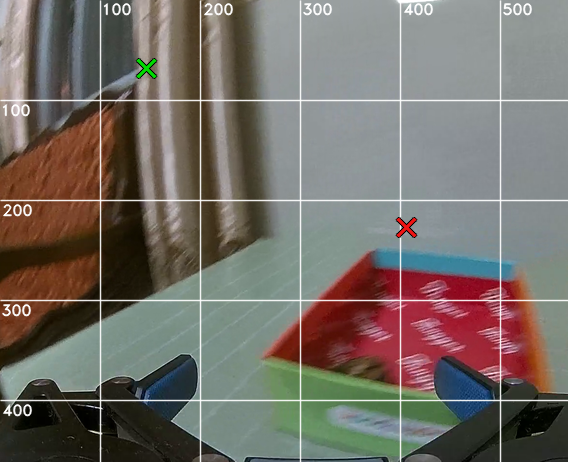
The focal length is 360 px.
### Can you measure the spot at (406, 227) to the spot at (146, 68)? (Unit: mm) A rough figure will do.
They're about 599 mm apart.

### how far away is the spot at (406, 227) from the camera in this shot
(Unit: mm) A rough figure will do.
It's 621 mm away.

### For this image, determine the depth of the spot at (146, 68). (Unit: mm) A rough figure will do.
Around 652 mm.

